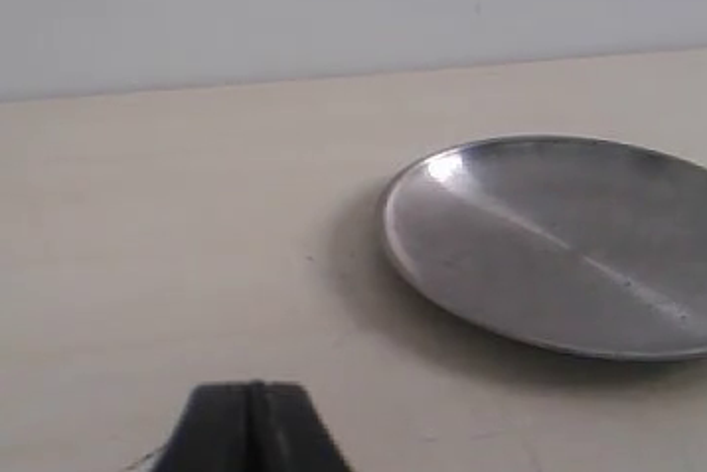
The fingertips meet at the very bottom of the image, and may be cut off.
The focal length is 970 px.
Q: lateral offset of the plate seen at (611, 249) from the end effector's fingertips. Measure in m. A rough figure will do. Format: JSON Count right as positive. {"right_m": 0.19}
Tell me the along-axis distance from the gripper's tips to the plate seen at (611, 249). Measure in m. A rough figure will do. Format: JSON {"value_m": 0.36}
